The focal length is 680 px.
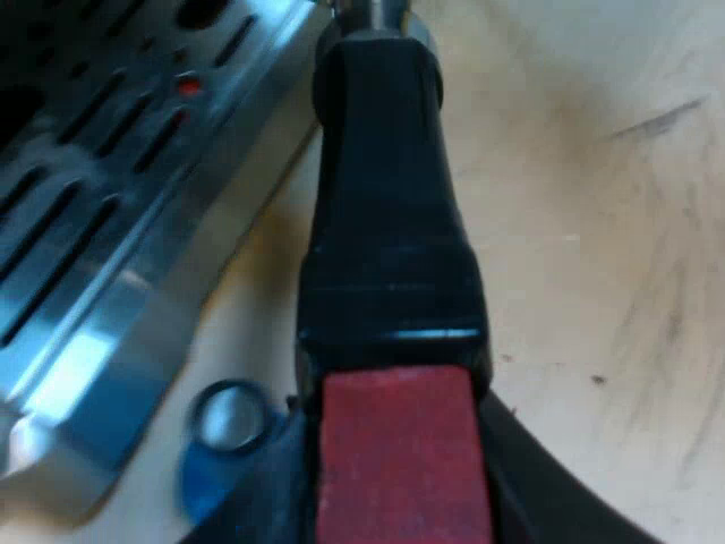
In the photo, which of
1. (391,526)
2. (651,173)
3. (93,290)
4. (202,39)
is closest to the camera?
(391,526)

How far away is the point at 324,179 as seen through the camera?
4.39 inches

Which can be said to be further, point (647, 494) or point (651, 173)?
point (651, 173)

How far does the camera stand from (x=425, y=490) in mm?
80

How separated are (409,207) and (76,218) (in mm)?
174

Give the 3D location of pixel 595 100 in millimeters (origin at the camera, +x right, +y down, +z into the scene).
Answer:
(117, -99, 363)

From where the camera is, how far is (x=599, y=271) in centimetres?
30.8

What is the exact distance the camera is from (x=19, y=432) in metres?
0.202

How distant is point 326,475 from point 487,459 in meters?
0.022

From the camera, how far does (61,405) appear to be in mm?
209

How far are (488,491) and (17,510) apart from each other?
0.179 metres

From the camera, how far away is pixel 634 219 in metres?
0.325

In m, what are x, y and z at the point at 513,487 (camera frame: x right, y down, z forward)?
(0.017, 0.024, 0.084)

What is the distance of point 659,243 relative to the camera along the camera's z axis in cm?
31.8

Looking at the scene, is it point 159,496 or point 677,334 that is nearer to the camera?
point 159,496

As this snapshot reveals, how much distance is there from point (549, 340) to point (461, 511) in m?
0.221

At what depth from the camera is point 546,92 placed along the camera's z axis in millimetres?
365

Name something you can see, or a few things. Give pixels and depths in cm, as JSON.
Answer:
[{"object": "blue tamper", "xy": [221, 453], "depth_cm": 18.9}, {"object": "table", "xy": [589, 227], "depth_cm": 32.1}]
